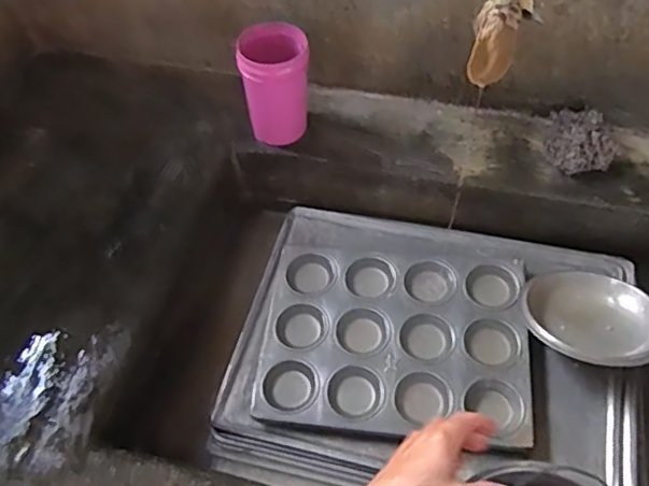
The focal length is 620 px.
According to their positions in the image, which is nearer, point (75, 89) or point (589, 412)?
point (589, 412)

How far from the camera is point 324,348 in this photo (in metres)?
0.75

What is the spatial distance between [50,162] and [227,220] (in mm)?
249

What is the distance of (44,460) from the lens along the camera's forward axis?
613mm

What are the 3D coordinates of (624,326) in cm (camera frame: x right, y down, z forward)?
(35.0, 9.7, 72.6)

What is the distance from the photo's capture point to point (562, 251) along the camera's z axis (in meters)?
0.82

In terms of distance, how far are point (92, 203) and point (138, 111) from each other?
0.539 feet

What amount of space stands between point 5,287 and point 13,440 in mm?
183

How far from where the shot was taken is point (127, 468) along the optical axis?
60.4cm

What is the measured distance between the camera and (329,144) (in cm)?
84.6

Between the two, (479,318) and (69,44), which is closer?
(479,318)

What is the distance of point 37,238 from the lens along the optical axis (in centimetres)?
76.9

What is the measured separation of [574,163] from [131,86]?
2.050 feet

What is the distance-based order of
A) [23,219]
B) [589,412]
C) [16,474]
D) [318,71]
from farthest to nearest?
1. [318,71]
2. [23,219]
3. [589,412]
4. [16,474]

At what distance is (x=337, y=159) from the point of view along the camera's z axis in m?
0.84

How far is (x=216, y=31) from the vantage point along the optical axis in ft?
2.87

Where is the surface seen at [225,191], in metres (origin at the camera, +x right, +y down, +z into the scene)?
(-0.132, -0.068, 0.832)

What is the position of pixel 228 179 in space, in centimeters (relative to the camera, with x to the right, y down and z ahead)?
(-12.9, -8.6, 84.2)

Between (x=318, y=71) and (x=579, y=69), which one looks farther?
(x=318, y=71)

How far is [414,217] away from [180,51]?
1.403 ft

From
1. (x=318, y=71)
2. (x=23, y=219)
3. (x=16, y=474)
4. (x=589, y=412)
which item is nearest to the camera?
(x=16, y=474)

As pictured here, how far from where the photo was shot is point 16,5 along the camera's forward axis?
0.86 m

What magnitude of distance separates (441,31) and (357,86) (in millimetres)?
157
